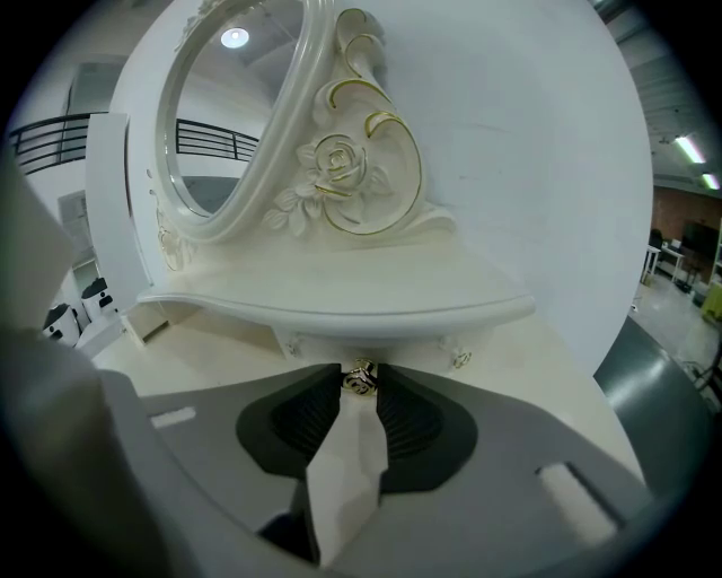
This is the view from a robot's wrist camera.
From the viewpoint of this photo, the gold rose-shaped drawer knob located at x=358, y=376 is 4 inches away.
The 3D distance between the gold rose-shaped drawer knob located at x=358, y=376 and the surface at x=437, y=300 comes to 3 inches.
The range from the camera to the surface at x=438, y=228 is 7 inches.
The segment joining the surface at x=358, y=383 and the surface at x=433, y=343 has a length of 2 inches.
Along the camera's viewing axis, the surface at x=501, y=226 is 6 inches out.
